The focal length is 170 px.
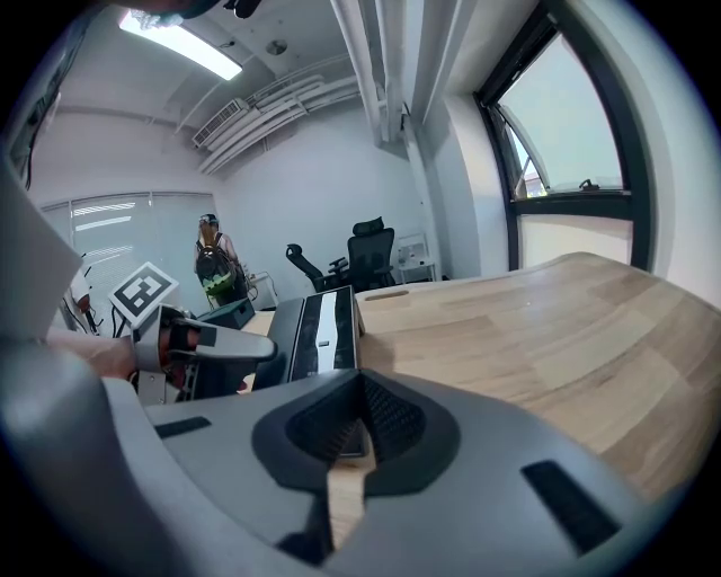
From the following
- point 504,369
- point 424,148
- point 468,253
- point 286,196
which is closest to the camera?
point 504,369

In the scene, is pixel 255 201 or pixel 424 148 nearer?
pixel 424 148

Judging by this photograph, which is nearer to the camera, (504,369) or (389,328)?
(504,369)

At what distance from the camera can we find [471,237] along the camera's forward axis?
3.644ft

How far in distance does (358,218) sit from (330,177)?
653mm

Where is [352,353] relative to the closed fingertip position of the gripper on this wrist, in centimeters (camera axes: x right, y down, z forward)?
(-0.1, 1.0, 4.8)

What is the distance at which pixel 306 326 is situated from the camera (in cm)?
19.0

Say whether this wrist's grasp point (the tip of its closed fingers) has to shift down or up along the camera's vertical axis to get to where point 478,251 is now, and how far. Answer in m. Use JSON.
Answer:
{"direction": "up", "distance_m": 0.299}

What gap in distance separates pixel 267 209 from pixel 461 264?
2.597m

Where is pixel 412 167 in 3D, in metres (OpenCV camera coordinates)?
(0.540, -1.220, 1.488)

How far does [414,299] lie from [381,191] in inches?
77.37

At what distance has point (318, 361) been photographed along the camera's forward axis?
0.510ft

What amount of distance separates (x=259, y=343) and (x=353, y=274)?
148.6cm

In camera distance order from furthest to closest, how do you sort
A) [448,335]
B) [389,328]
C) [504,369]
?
[389,328] → [448,335] → [504,369]

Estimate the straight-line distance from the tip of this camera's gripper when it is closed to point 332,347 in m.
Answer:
0.060

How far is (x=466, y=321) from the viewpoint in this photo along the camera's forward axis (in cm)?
23.5

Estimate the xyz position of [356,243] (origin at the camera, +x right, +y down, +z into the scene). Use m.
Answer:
(-0.034, -0.424, 1.651)

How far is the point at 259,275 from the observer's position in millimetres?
2024

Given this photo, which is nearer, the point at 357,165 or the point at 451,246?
the point at 451,246

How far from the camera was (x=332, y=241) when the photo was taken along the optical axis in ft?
7.274

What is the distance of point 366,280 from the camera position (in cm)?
159.3

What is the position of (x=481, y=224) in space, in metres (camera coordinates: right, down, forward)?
(0.813, -0.414, 0.959)

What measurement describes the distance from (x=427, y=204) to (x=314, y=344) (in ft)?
5.718

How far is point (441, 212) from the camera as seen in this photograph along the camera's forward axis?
5.416 ft

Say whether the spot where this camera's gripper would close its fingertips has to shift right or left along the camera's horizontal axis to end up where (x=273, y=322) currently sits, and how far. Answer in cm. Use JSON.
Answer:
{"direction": "left", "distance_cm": 10.8}

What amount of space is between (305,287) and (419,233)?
5.801ft

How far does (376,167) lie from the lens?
1.828m
